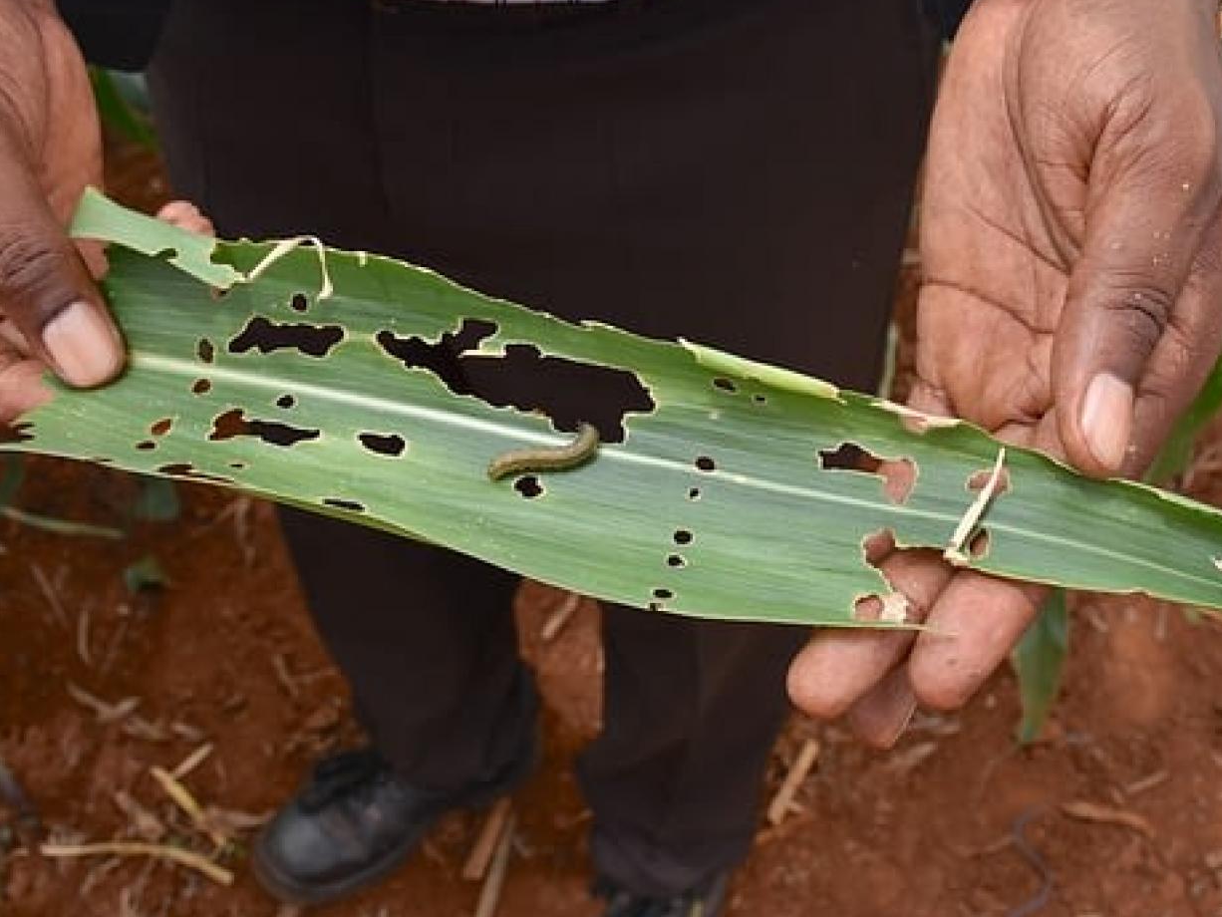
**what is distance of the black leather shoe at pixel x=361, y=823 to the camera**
1.664 m

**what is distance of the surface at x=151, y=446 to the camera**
1.062 m

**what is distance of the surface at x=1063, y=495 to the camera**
1.027 m

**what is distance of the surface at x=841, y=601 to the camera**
1.017 m

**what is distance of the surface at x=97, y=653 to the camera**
1.797 m

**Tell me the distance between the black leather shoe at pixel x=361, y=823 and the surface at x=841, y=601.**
0.739 m

